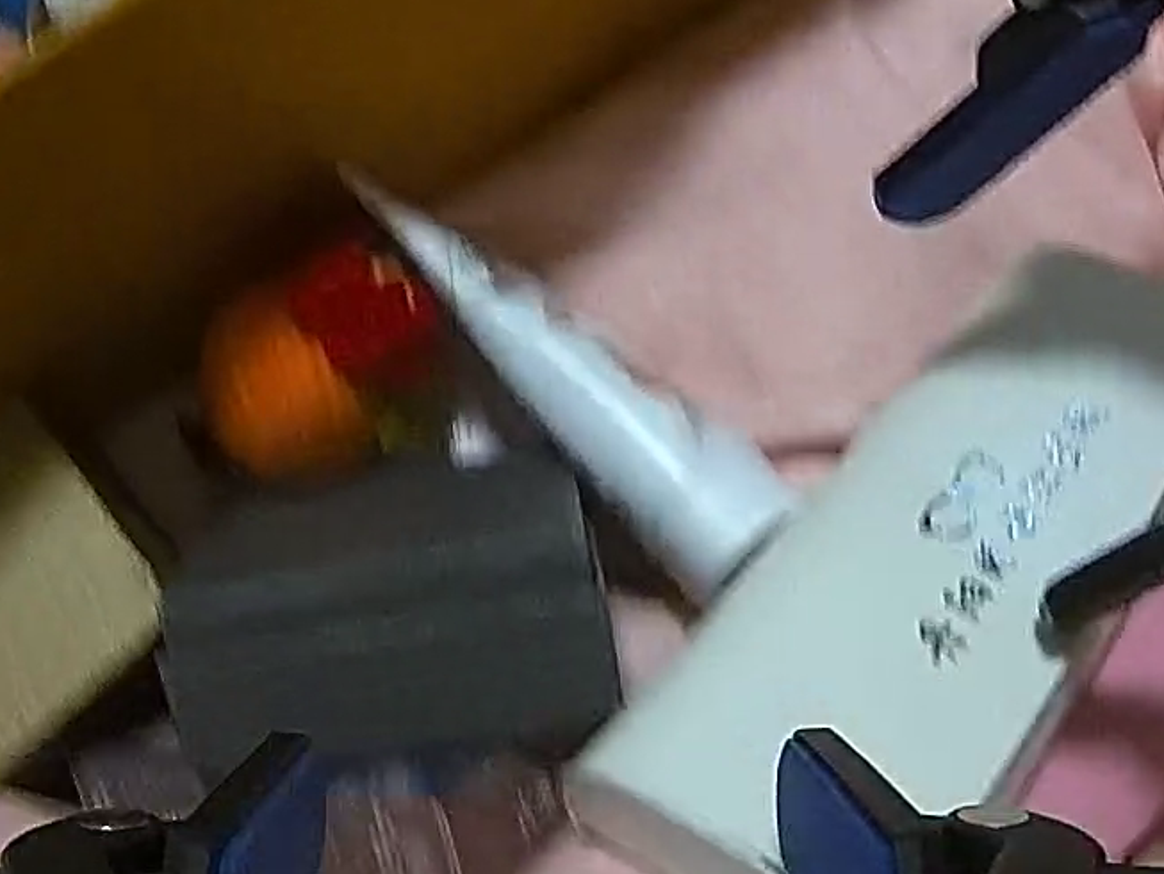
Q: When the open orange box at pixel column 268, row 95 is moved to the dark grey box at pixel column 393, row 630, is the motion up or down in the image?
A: down
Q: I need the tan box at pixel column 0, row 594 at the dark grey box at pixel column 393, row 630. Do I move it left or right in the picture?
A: right
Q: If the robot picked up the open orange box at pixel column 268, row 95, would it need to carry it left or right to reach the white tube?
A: right
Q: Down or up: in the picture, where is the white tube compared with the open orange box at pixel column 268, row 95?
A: down
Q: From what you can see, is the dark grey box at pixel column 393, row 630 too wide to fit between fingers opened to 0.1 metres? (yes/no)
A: no
